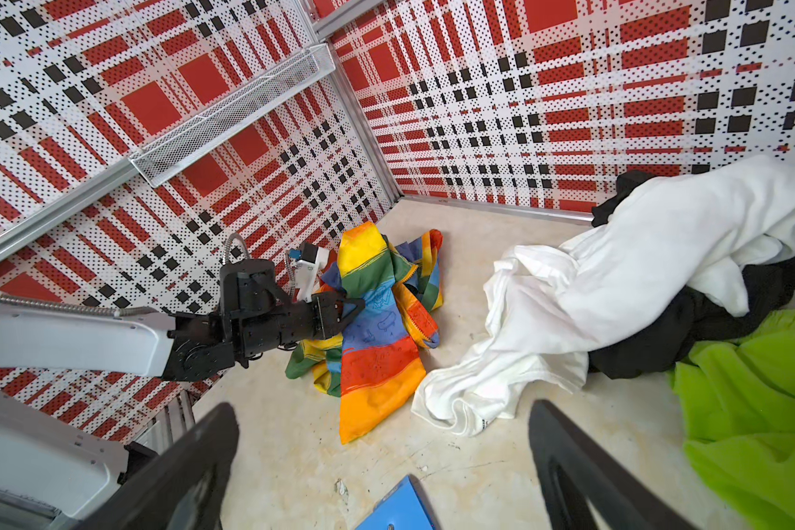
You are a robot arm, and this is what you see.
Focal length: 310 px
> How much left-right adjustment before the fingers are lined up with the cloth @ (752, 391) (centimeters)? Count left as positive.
-31.1
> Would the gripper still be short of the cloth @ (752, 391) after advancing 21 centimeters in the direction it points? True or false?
False.
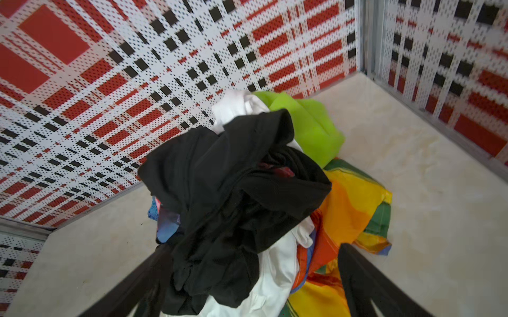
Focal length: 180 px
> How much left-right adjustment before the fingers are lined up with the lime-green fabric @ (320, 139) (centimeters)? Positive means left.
-9.8
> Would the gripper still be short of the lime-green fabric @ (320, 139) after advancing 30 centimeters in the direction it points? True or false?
False.
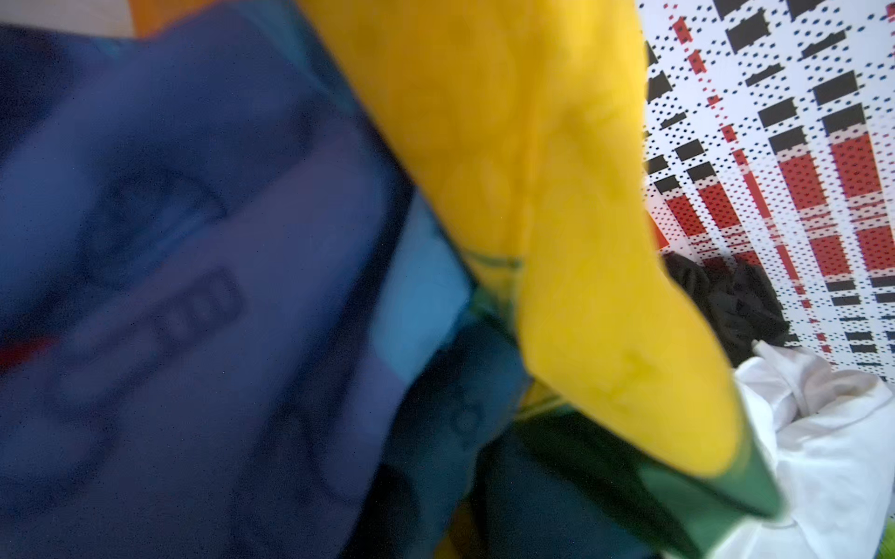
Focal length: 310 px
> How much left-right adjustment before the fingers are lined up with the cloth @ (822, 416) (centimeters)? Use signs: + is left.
-35.4
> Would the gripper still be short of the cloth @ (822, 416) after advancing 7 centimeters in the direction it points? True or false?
True.
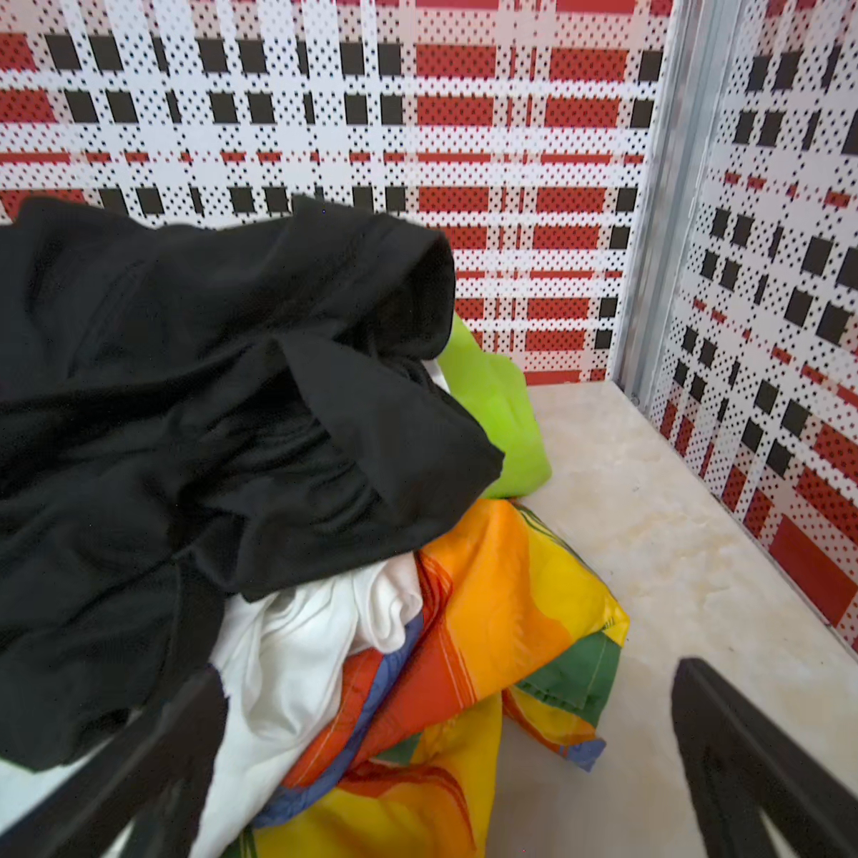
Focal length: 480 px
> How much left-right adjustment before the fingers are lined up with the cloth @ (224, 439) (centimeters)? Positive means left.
7.2
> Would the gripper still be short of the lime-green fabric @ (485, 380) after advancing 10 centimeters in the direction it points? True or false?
True.
